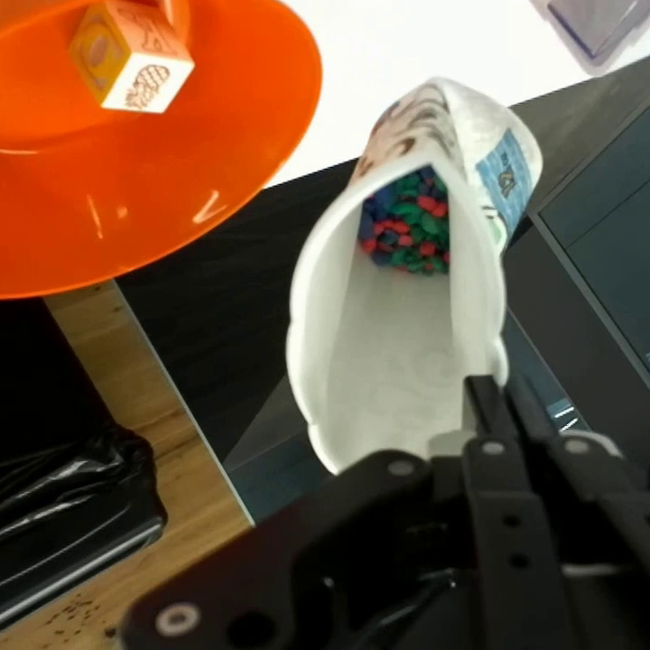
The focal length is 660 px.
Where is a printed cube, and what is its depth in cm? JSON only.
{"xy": [148, 81], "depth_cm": 27.4}
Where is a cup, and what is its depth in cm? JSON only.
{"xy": [386, 353], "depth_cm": 20.2}
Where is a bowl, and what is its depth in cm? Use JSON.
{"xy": [43, 236], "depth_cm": 30.8}
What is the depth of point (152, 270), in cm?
202.0
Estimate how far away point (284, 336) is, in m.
3.391
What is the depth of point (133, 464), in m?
1.387
